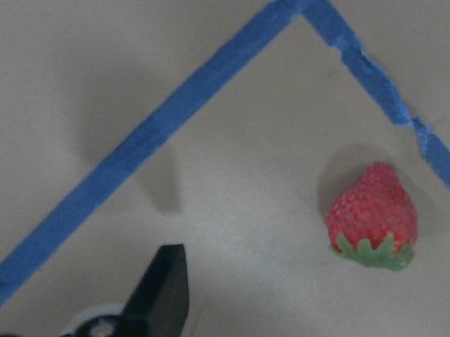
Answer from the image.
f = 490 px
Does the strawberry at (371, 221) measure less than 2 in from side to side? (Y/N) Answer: Y
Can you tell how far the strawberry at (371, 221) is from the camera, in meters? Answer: Around 0.161 m.
